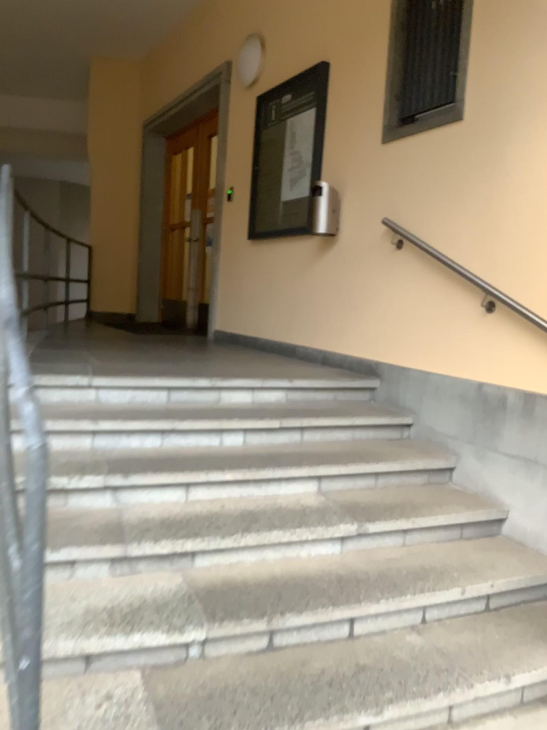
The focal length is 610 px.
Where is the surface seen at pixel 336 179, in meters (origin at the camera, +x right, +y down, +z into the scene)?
(0.41, -1.14, 3.92)

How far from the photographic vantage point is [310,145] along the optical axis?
4.25 m

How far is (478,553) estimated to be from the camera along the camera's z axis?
253 centimetres

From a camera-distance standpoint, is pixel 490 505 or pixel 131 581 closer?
pixel 131 581

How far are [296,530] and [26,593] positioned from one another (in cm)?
120

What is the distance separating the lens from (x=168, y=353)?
3.94 metres

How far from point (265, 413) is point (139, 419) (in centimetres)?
64

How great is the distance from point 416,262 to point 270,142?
1936 mm

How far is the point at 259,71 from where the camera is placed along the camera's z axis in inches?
192

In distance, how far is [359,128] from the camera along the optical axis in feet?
12.3

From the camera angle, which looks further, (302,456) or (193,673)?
(302,456)

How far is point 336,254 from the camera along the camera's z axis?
3.96 meters

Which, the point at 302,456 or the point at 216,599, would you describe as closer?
the point at 216,599

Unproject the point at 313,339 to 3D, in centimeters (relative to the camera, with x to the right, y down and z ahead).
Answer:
(28, -12, 418)

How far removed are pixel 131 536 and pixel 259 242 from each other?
307 centimetres

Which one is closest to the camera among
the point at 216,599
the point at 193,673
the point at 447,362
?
the point at 193,673

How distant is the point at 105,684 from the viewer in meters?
1.77

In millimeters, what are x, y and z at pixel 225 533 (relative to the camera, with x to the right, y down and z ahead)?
(-178, 662, 2299)

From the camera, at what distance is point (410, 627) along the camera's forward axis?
7.17ft

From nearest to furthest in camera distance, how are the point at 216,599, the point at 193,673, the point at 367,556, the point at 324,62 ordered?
the point at 193,673
the point at 216,599
the point at 367,556
the point at 324,62

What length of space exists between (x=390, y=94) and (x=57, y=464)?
8.83ft

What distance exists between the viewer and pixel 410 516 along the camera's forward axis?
2586 mm

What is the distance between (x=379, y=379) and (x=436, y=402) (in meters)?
0.44
